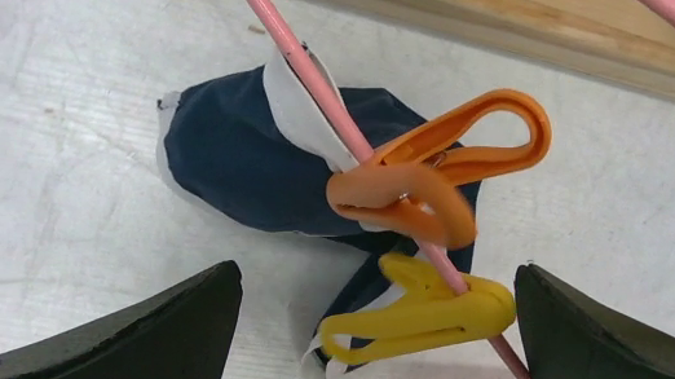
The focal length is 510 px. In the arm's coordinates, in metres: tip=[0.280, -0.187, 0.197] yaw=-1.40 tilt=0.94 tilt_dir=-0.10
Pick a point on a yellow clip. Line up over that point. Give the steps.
Yellow clip: pixel (432, 318)
Going straight down, the gripper lands at: (294, 243)
Error right in the picture ≈ 0.008 m
Error up in the picture ≈ -0.010 m
Picture right, in the arm's axes = (cos(yaw), sin(yaw)) = (cos(-1.40), sin(-1.40)) = (0.170, -0.985)
Picture up, in the arm's axes = (-sin(yaw), cos(yaw)) = (0.985, 0.170)
Move = error right · picture right + error up · picture up = 0.008 · (0.170, -0.985) + (-0.010) · (0.985, 0.170) = (-0.008, -0.010) m
Goal = tip + move = (0.280, -0.187) + (-0.008, -0.010) = (0.272, -0.197) m
Distance to move = √((-0.008)² + (-0.010)²) = 0.013 m
Lined up to begin with (within 0.02 m)? 0.013 < 0.02, so yes
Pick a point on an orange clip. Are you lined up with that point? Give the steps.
Orange clip: pixel (404, 190)
Going straight down, the gripper lands at: (294, 243)
Error right in the picture ≈ -0.009 m, after correcting for the viewing angle (in raw pixels, the point is right of the landing spot)
Error up in the picture ≈ 0.022 m
Picture right, in the arm's axes = (cos(yaw), sin(yaw)) = (cos(-1.40), sin(-1.40)) = (0.170, -0.985)
Picture up, in the arm's axes = (-sin(yaw), cos(yaw)) = (0.985, 0.170)
Move = error right · picture right + error up · picture up = -0.009 · (0.170, -0.985) + 0.022 · (0.985, 0.170) = (0.020, 0.013) m
Goal = tip + move = (0.280, -0.187) + (0.020, 0.013) = (0.300, -0.174) m
Distance to move = √(0.020² + 0.013²) = 0.024 m
Lined up (within 0.02 m)? 0.024 ≥ 0.02, so no
